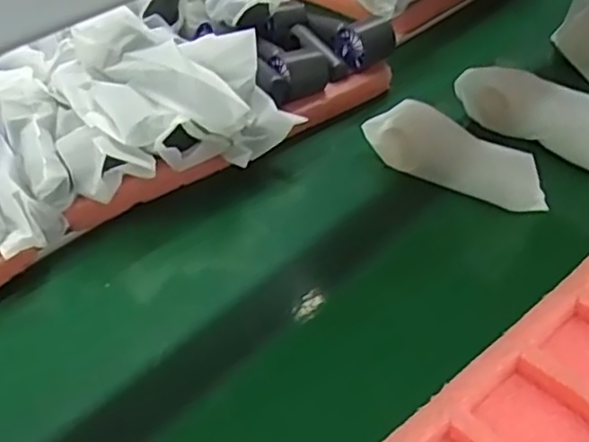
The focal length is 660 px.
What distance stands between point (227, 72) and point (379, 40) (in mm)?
215

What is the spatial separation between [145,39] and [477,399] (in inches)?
17.86

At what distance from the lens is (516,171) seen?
63.2 cm

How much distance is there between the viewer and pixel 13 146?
660 mm

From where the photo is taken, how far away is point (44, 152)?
24.67 inches

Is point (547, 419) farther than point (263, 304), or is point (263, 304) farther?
point (263, 304)

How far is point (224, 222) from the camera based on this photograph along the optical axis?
0.73 meters

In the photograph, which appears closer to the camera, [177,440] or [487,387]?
[487,387]

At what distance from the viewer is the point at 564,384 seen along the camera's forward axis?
47.2 cm

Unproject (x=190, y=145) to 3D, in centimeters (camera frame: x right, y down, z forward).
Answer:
(-10.3, -7.6, 66.1)

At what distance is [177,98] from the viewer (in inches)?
25.01

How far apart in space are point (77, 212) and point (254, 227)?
0.19 m

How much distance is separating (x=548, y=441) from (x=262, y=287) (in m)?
0.26

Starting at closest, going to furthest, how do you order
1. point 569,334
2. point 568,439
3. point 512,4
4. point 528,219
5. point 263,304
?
point 568,439, point 569,334, point 263,304, point 528,219, point 512,4

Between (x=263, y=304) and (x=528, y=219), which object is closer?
(x=263, y=304)

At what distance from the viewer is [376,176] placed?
723mm

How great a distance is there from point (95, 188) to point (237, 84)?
0.18 meters

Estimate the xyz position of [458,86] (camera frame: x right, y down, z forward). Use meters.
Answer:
(0.190, -0.155, 0.769)

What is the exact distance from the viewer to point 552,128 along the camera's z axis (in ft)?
2.30

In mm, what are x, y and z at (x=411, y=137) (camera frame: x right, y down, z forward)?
(119, -85, 677)

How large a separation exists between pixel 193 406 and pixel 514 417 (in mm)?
246

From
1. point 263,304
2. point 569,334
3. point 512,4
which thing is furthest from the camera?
point 512,4

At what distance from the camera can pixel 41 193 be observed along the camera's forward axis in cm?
60.4
